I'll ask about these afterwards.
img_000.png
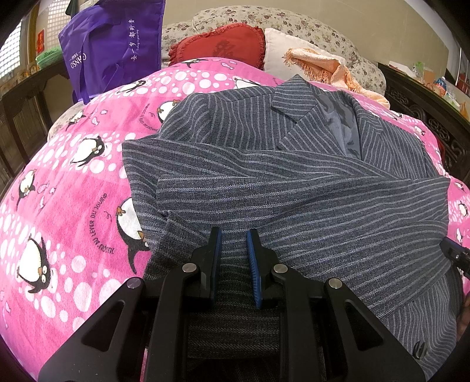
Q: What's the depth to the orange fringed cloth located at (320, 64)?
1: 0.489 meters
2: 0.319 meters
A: 1
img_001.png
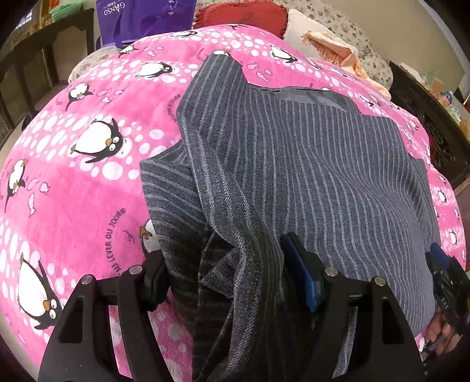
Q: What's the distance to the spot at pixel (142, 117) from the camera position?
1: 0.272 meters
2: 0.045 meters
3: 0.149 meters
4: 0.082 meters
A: 3
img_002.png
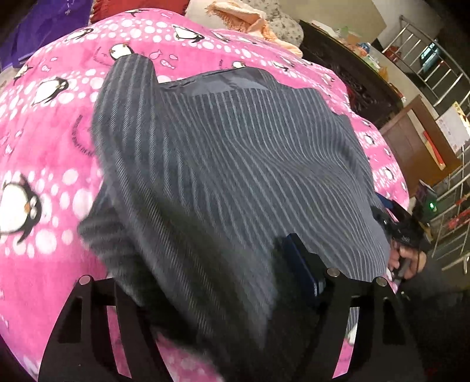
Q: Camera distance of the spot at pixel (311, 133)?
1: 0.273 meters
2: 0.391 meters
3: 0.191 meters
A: 3
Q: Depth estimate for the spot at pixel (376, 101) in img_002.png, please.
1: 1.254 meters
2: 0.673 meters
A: 2
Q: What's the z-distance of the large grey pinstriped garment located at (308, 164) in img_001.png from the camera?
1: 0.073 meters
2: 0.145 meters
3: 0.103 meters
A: 2
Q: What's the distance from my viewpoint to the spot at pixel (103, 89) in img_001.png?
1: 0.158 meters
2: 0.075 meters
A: 1
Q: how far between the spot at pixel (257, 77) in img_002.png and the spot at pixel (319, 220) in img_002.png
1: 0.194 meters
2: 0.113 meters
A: 1
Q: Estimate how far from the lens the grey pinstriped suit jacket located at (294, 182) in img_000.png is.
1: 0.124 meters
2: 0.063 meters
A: 1
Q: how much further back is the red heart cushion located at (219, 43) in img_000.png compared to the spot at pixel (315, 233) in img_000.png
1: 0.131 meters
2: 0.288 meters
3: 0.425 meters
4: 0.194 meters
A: 3
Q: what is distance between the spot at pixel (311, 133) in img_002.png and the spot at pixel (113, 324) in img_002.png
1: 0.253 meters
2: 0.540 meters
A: 1
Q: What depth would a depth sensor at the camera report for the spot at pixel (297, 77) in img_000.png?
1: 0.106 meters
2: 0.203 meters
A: 2
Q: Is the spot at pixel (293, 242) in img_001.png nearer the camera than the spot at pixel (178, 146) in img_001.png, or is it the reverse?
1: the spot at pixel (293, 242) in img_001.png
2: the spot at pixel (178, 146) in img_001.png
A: 1
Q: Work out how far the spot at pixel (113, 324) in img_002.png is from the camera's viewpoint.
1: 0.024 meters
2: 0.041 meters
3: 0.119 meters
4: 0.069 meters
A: 4
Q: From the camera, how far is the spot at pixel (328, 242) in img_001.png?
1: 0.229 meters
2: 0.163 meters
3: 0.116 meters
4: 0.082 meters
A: 3
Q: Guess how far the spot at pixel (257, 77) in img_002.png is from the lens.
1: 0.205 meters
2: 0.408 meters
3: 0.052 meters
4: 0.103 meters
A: 1
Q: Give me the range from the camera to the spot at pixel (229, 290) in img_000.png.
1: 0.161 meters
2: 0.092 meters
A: 2
